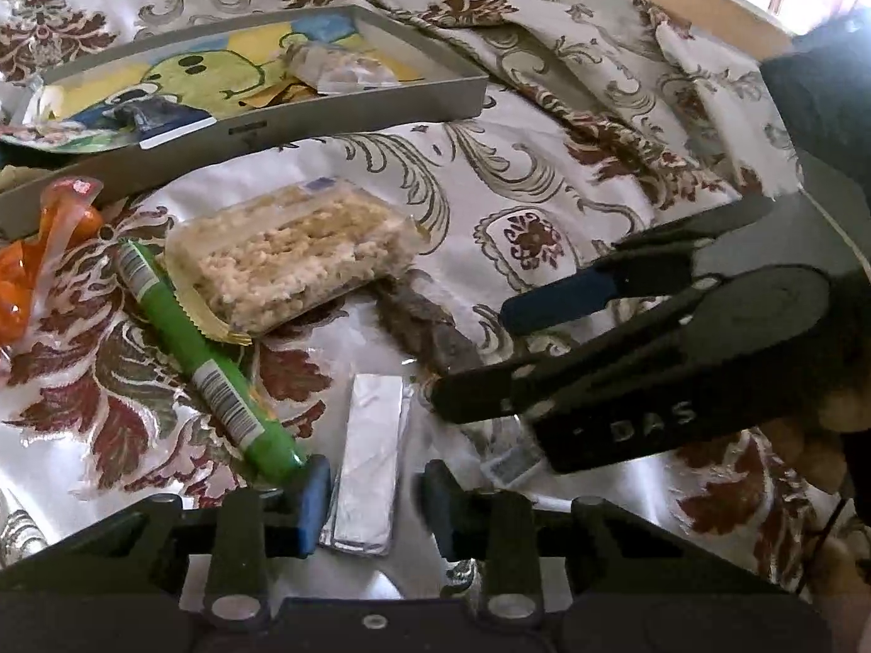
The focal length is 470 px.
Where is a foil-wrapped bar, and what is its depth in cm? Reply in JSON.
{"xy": [370, 460], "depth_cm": 16.1}
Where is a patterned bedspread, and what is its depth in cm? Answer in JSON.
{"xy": [590, 189], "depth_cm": 28.6}
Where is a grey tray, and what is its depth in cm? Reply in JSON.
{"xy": [370, 107], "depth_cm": 27.0}
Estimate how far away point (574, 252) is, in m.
0.236
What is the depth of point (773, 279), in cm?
9.0
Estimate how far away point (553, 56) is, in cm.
35.7
